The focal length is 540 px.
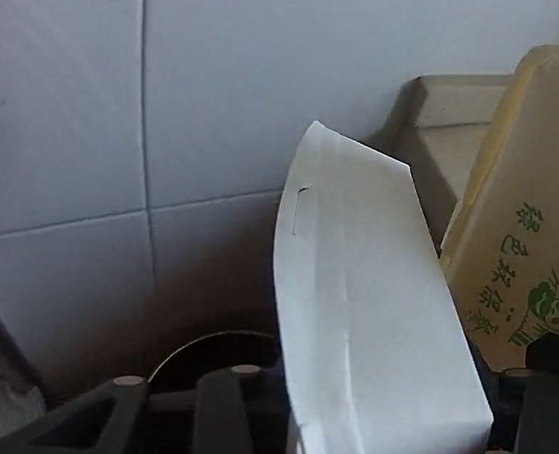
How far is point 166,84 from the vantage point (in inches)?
12.48

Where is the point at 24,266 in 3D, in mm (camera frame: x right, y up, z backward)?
(-211, -32, -404)

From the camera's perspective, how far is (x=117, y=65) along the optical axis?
0.961 feet

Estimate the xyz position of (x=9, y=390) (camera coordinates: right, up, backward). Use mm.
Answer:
(-287, -166, -490)

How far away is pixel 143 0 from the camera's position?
0.265 meters

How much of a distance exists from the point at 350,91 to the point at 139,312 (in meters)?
0.298

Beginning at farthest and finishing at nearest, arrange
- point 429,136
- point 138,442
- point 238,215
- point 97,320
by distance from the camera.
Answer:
point 97,320 → point 238,215 → point 429,136 → point 138,442

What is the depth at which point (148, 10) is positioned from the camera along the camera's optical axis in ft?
0.889

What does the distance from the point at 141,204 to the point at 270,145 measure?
10.6cm

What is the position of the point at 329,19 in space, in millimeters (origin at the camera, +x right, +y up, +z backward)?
(28, 127, -312)

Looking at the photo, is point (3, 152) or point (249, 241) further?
point (249, 241)

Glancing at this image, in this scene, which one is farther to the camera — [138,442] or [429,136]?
[429,136]

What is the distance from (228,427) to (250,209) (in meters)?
0.367

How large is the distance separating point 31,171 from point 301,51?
0.640ft

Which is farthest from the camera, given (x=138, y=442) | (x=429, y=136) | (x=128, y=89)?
(x=429, y=136)

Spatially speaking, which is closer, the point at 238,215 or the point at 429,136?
the point at 429,136

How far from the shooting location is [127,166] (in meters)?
0.362

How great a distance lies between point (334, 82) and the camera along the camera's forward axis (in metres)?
0.359

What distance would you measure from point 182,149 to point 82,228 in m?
0.104

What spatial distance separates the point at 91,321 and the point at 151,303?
6.4cm

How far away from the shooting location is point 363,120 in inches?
15.71

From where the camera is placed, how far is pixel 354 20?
31.8 centimetres

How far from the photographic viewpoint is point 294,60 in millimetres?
332
